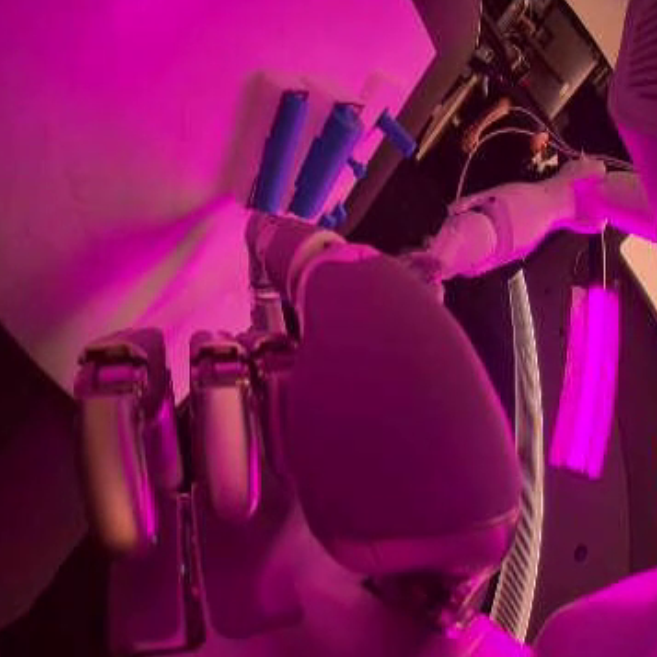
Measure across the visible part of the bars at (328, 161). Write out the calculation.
Physical size ≈ 2.1 cm
Opposite edges: (308, 153), (342, 168)
Apparent size = √((342 - 308)² + (168 - 153)²) = 37 px
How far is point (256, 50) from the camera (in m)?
0.074
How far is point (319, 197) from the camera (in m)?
0.149
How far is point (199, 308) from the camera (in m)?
0.182
